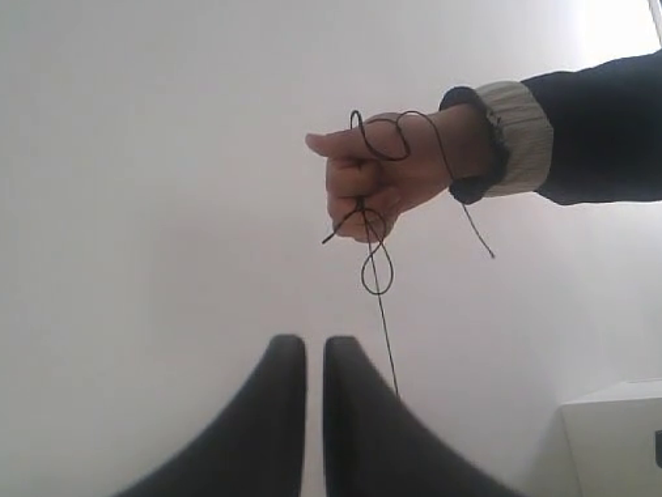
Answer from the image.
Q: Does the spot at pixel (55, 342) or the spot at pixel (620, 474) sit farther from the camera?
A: the spot at pixel (620, 474)
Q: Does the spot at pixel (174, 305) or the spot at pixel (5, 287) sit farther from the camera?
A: the spot at pixel (174, 305)
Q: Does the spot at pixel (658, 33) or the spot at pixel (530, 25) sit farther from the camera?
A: the spot at pixel (658, 33)
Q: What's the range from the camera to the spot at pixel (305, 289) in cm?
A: 90.3 cm
